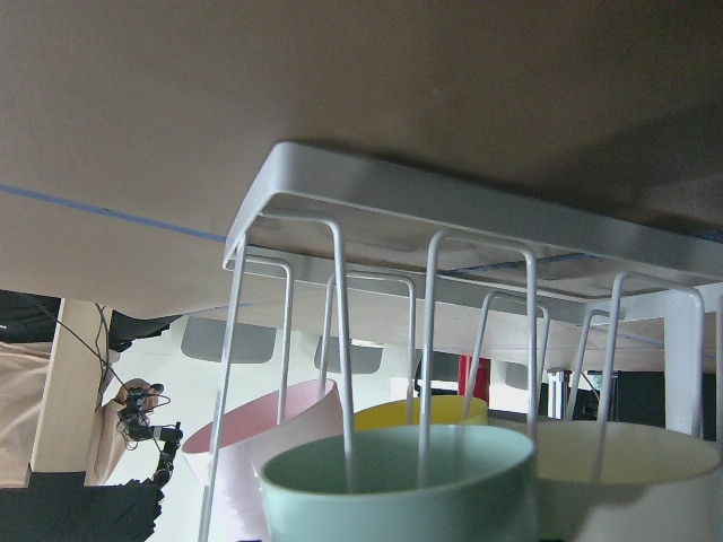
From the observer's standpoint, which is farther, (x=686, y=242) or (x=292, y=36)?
(x=686, y=242)

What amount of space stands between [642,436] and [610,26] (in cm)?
16.2

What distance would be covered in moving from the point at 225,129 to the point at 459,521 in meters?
0.112

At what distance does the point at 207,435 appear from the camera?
0.829ft

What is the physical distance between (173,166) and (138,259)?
17.4 centimetres

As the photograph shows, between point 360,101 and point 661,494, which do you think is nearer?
point 360,101

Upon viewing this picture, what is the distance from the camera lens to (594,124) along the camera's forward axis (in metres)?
0.122

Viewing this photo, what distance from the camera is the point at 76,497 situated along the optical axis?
3.561 ft

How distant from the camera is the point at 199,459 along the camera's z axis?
222 millimetres

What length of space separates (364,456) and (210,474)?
0.053 m

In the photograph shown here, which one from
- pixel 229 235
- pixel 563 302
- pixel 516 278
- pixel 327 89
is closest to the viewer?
pixel 327 89

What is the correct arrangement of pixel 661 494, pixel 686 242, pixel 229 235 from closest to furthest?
pixel 661 494 < pixel 686 242 < pixel 229 235

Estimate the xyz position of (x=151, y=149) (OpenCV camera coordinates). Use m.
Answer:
(-0.063, -0.037, 0.157)

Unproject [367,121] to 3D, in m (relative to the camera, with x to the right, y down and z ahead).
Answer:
(0.001, -0.038, 0.129)

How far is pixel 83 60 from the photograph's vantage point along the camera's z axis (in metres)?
0.113

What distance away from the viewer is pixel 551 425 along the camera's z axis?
0.707 ft

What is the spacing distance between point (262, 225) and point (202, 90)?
109 millimetres

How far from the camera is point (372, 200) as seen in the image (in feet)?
0.482

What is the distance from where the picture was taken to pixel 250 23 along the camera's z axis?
0.097 m

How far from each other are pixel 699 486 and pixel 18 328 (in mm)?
1580

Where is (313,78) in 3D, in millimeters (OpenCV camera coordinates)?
(-10, -42, 113)

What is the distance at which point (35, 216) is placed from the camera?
9.58 inches

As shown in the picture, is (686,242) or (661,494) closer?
(661,494)
